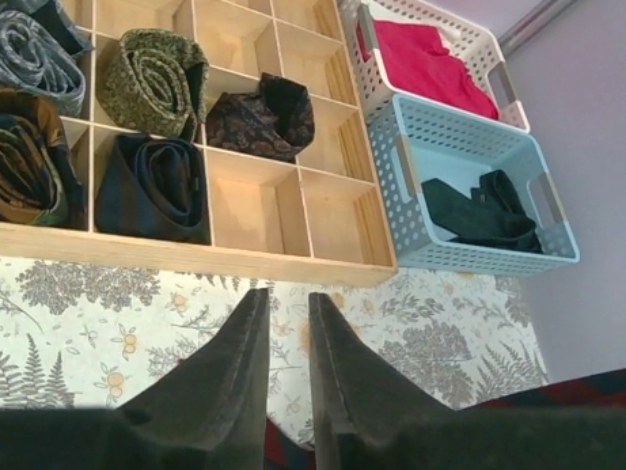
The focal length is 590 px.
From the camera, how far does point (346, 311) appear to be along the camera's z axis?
2.120 feet

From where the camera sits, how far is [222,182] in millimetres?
621

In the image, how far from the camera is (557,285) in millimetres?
857

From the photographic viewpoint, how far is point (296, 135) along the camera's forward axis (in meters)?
0.629

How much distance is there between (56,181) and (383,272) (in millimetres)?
347

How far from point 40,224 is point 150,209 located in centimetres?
8.7

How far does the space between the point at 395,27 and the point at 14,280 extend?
0.639 m

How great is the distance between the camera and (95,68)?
56.8 centimetres

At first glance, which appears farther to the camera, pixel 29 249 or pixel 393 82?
pixel 393 82

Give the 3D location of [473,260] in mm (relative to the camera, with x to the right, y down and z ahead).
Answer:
(202, 32, 743)

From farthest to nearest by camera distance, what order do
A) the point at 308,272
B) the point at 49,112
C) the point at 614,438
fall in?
1. the point at 308,272
2. the point at 49,112
3. the point at 614,438

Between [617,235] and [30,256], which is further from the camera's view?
[617,235]

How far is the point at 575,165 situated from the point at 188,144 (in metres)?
0.610

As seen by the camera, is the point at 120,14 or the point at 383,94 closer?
the point at 120,14

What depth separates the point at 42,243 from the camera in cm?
45.8

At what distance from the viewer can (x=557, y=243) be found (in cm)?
83.0

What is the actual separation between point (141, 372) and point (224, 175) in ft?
0.741

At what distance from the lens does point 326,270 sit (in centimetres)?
60.9

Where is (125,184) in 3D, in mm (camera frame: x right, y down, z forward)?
(-160, -44, 495)

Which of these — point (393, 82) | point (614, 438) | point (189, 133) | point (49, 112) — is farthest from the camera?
point (393, 82)

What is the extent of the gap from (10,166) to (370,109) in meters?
0.442

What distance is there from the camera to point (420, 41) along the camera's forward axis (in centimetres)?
89.2

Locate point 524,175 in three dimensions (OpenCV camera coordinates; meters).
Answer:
(0.320, -0.089, 0.887)
